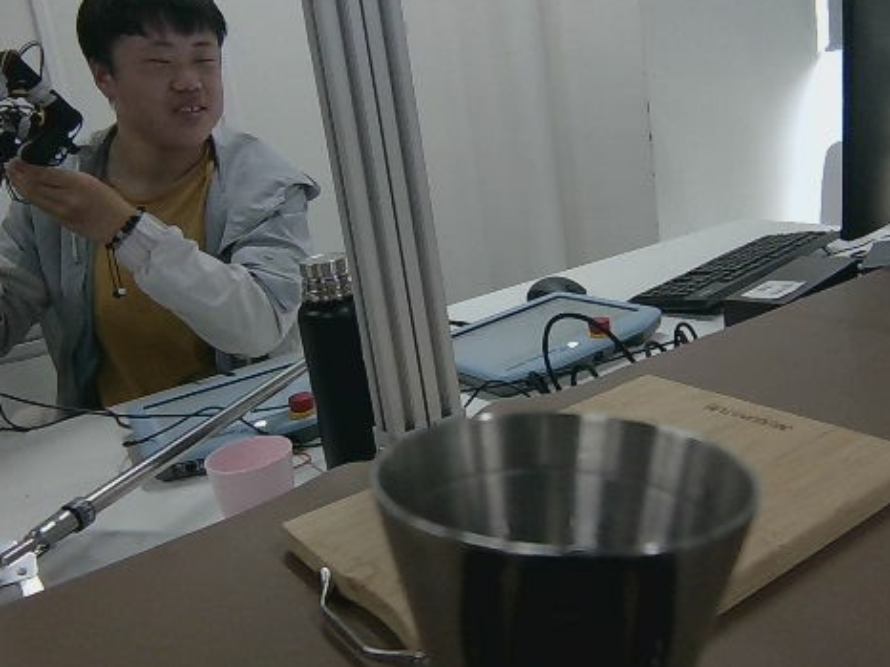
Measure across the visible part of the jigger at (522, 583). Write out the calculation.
Physical size ≈ 3.6 cm
Edge pixels: (403, 583), (724, 583)
Size in the image = 724 − 403 = 321 px
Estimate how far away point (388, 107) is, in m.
0.61
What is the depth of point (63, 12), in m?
2.25
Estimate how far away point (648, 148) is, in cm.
252.7
